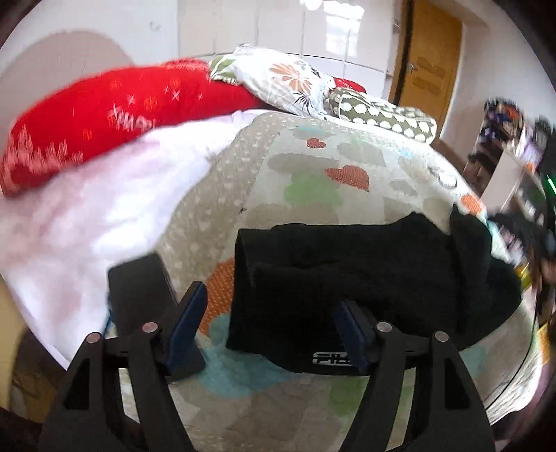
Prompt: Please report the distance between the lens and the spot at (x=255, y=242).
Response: ~207 mm

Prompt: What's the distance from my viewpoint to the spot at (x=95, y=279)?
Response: ~200 mm

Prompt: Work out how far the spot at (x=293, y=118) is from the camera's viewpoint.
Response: ~588 mm

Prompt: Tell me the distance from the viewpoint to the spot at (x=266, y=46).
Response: ~1466 mm

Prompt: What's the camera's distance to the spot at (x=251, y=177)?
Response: ~364 mm

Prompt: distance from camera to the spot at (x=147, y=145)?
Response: ~492 mm

